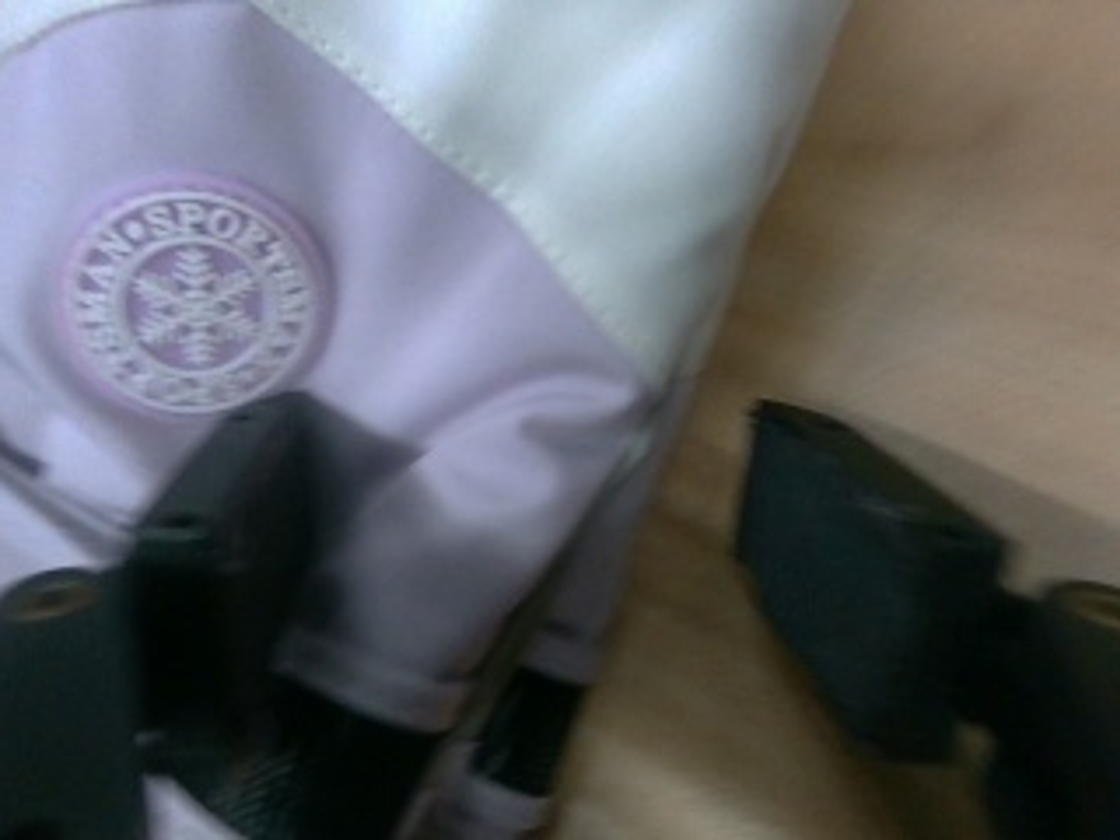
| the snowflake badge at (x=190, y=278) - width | 3.5 cm |
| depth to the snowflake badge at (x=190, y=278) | 9.9 cm |
